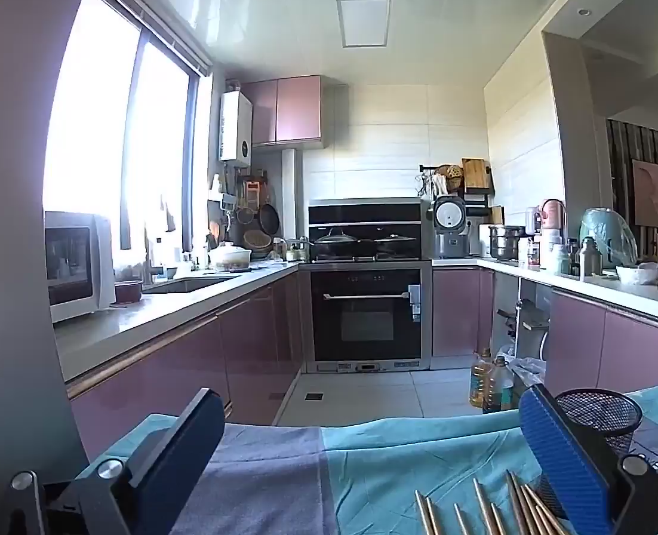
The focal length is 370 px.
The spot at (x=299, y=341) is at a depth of 2.51 metres.
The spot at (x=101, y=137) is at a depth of 1.41 metres.
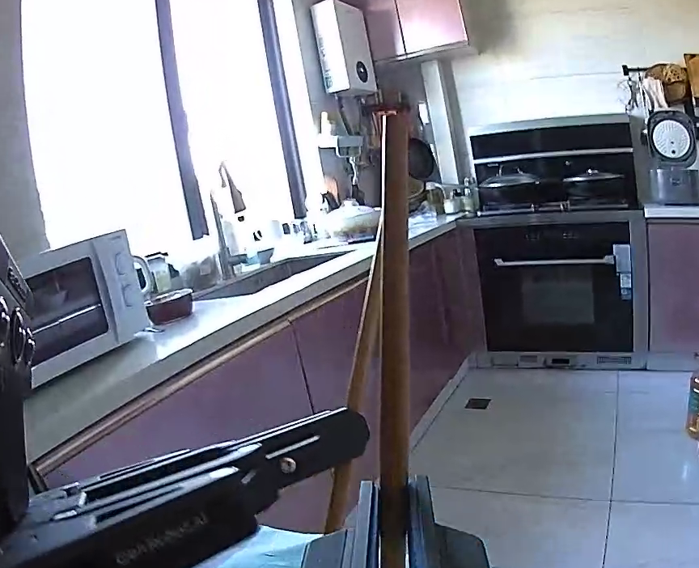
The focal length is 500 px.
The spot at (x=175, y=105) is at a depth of 1.81 metres.
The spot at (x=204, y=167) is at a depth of 1.98 metres.
